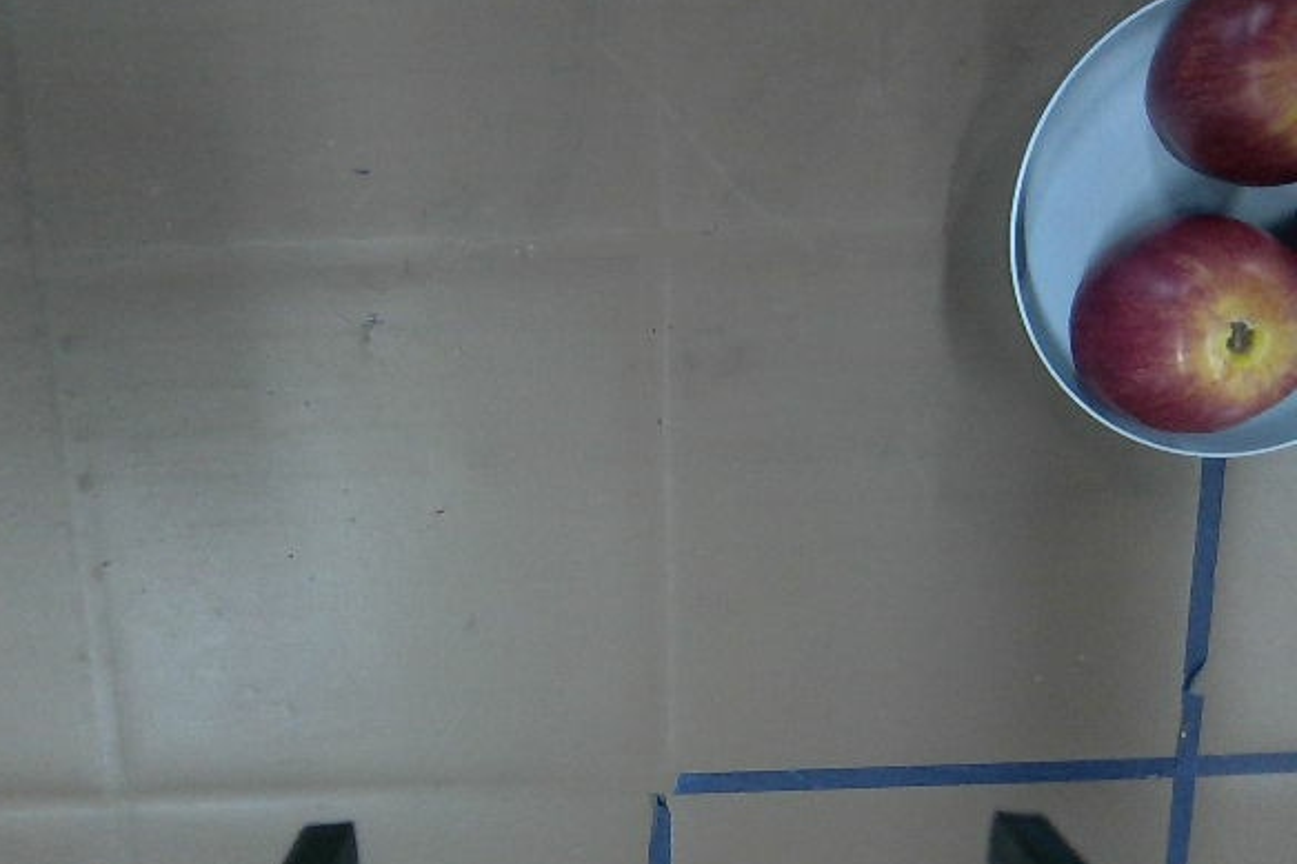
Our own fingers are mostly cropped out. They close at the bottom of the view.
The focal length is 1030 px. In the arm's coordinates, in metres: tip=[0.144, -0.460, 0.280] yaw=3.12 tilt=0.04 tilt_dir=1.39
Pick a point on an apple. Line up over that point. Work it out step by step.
Apple: at (1187, 314)
Where the gripper would land: (625, 521)
Offset right in the image ≈ 0.193 m
Offset up in the image ≈ 0.084 m
Image right, in the arm's axes = (cos(yaw), sin(yaw)) = (cos(3.12), sin(3.12)) = (-1.000, 0.022)
Image up, in the arm's axes = (-sin(yaw), cos(yaw)) = (-0.022, -1.000)
Move = offset right × image right + offset up × image up = 0.193 × (-1.000, 0.022) + 0.084 × (-0.022, -1.000) = (-0.195, -0.080) m
Goal = tip + move = (0.144, -0.460) + (-0.195, -0.080) = (-0.051, -0.540) m
Distance to move = √((-0.195)² + (-0.080)²) = 0.211 m
Lined up already (within 0.02 m)? 0.211 ≥ 0.02, so no
